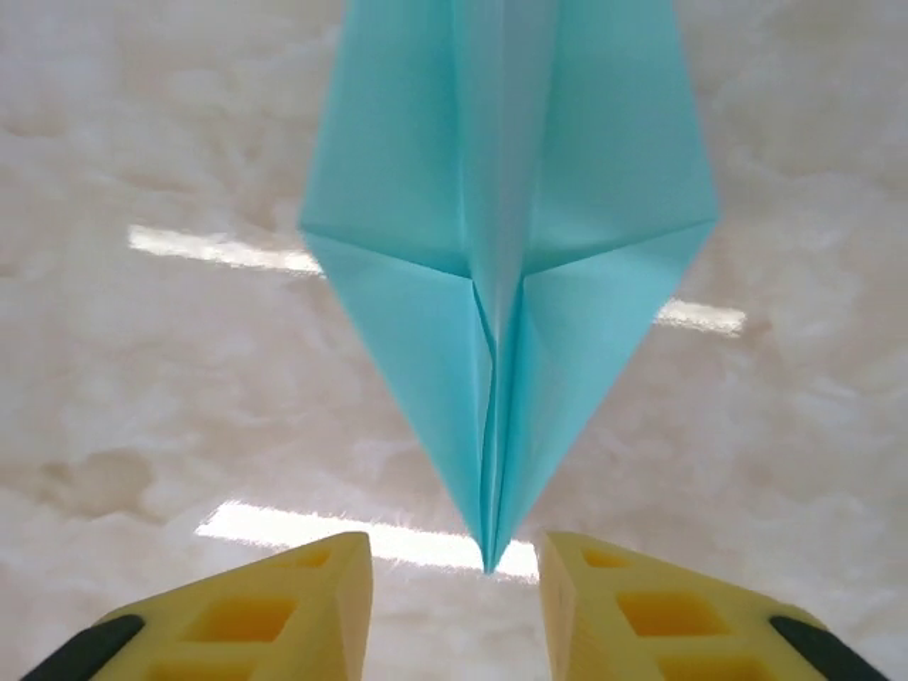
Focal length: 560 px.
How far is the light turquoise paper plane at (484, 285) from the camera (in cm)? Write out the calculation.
Real size ≈ 10.5 cm
Endpoints: (334, 285), (676, 285)
Size in the image = 676 - 334 = 342 px
Distance from the camera = focal length * real size / size in the image = 560 * 10.5 / 342 = 17.2 cm
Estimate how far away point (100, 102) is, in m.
0.164
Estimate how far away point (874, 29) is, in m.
0.152
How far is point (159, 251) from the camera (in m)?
0.173
